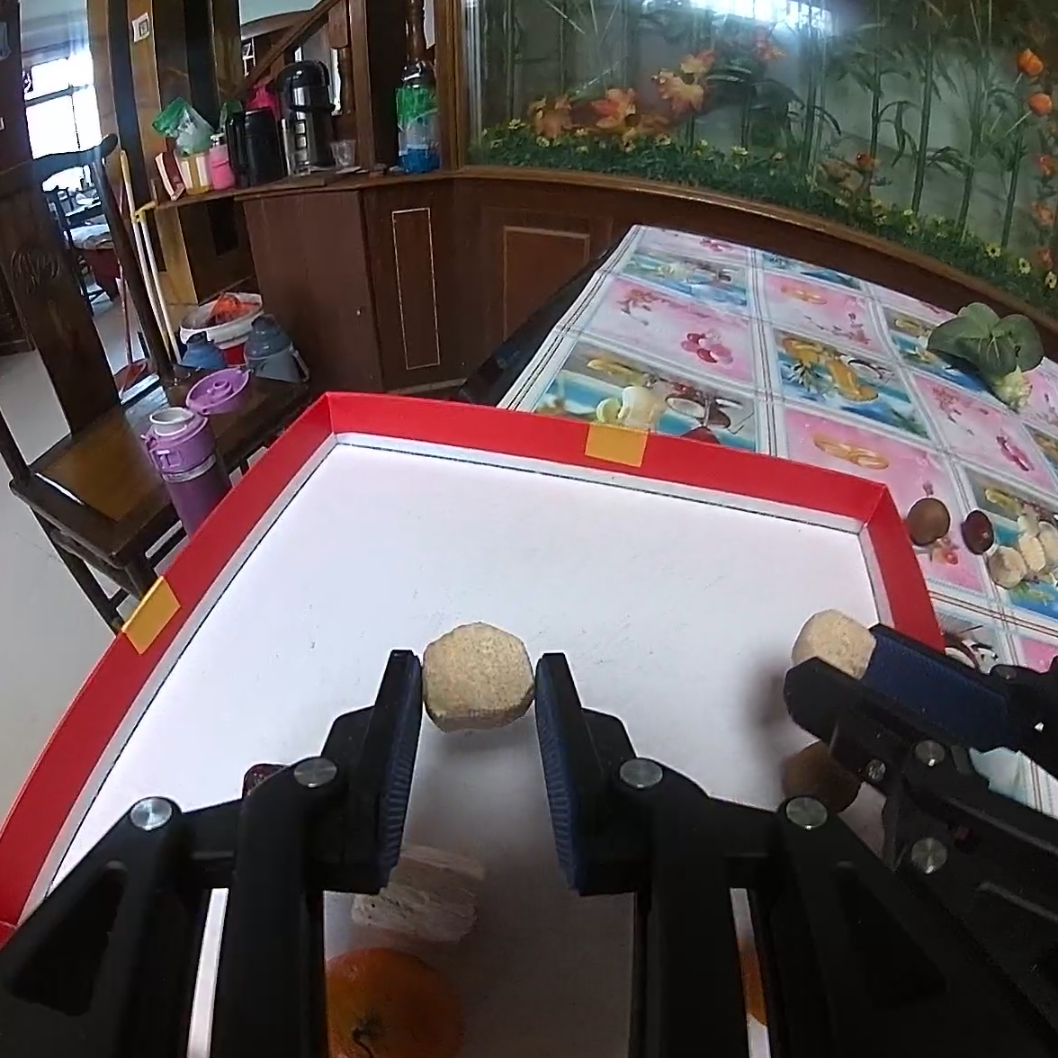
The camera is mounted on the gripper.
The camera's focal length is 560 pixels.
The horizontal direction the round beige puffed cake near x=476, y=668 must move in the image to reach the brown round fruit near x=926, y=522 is right.
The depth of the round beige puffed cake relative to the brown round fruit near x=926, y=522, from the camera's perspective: closer.
